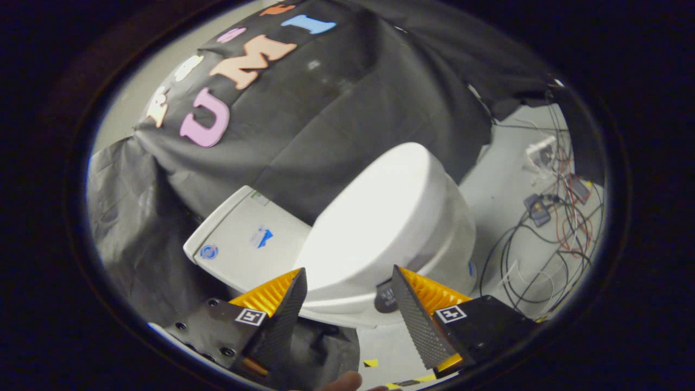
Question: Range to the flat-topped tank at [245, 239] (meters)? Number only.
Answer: 0.405

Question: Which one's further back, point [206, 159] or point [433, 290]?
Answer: point [206, 159]

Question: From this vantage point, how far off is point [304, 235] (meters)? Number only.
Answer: 0.537

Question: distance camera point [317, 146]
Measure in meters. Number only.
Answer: 0.661

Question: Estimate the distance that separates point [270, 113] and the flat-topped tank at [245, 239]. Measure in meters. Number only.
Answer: 0.560

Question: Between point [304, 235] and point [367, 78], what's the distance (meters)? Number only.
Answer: 0.739

